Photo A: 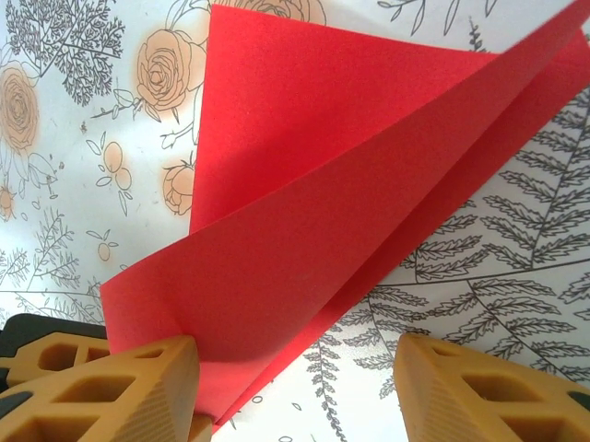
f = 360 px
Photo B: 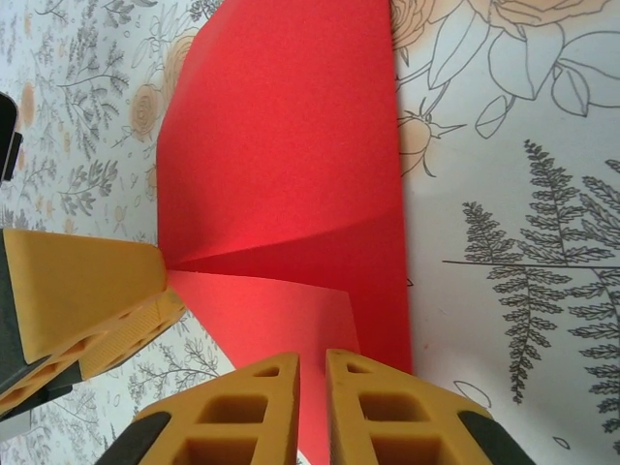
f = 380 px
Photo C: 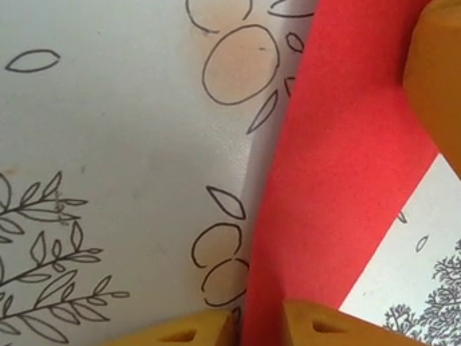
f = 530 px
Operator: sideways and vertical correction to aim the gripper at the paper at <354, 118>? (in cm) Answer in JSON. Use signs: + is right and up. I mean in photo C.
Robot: {"right_cm": 1.7, "up_cm": 3.6}
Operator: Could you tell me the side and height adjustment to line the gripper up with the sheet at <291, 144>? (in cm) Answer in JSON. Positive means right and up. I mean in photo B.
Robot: {"right_cm": -0.7, "up_cm": 4.2}
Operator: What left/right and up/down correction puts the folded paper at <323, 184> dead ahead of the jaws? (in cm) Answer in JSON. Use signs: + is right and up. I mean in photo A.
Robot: {"right_cm": 0.5, "up_cm": 4.6}
